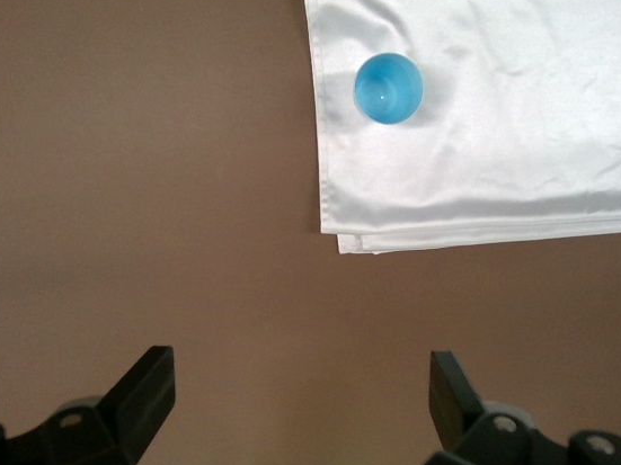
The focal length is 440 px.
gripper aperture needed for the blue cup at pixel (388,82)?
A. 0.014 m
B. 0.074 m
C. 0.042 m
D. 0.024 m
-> B
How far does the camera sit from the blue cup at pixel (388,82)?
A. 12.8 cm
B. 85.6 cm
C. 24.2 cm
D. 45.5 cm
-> D
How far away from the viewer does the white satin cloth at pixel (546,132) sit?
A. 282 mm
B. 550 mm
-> B
